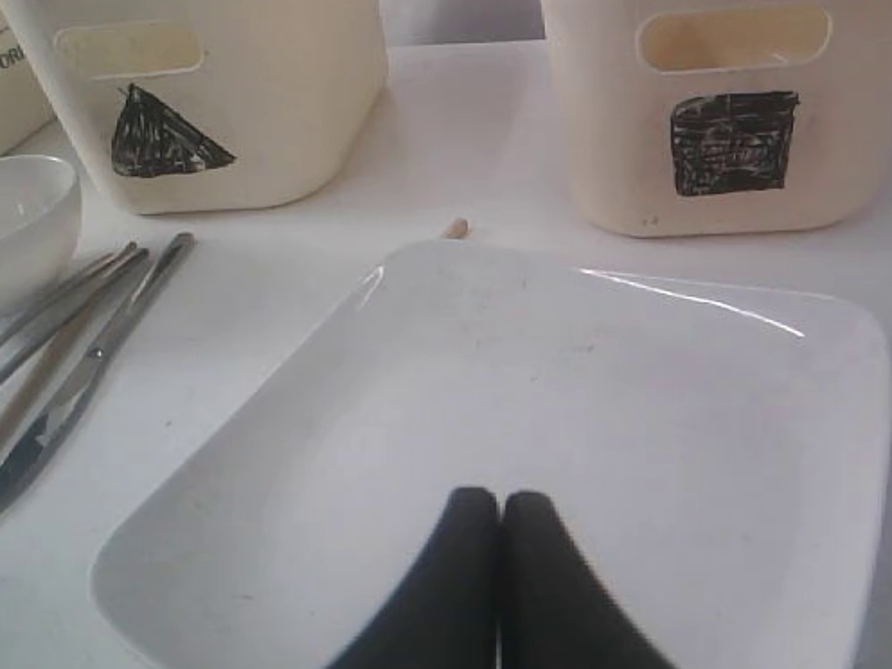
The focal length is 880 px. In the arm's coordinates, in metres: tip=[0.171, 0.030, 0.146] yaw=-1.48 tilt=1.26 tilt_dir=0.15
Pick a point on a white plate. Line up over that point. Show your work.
White plate: pixel (700, 425)
Going straight down, the gripper lands: below the image
Offset right in the image ≈ 0.052 m
Offset up in the image ≈ 0.162 m
Image right, in the arm's axes = (cos(yaw), sin(yaw)) = (cos(-1.48), sin(-1.48)) = (0.091, -0.996)
Image up, in the arm's axes = (-sin(yaw), cos(yaw)) = (0.996, 0.091)
Move = offset right * image right + offset up * image up = 0.052 * (0.091, -0.996) + 0.162 * (0.996, 0.091) = (0.166, -0.037) m
New position = tip + move = (0.171, 0.030) + (0.166, -0.037) = (0.337, -0.007) m
Length of the move = sqrt(0.166^2 + (-0.037)^2) = 0.170 m
Lined up before moving (within 0.02 m)? 0.170 >= 0.02, so no
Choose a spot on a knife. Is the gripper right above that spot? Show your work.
Knife: pixel (31, 452)
Going straight down, the gripper lands: below the image
Offset right in the image ≈ -0.230 m
Offset up in the image ≈ 0.191 m
Image right, in the arm's axes = (cos(yaw), sin(yaw)) = (cos(-1.48), sin(-1.48)) = (0.091, -0.996)
Image up, in the arm's axes = (-sin(yaw), cos(yaw)) = (0.996, 0.091)
Move = offset right * image right + offset up * image up = -0.230 * (0.091, -0.996) + 0.191 * (0.996, 0.091) = (0.169, 0.246) m
New position = tip + move = (0.171, 0.030) + (0.169, 0.246) = (0.340, 0.276) m
Length of the move = sqrt(0.169^2 + 0.246^2) = 0.298 m
Lined up (within 0.02 m)? 0.298 >= 0.02, so no
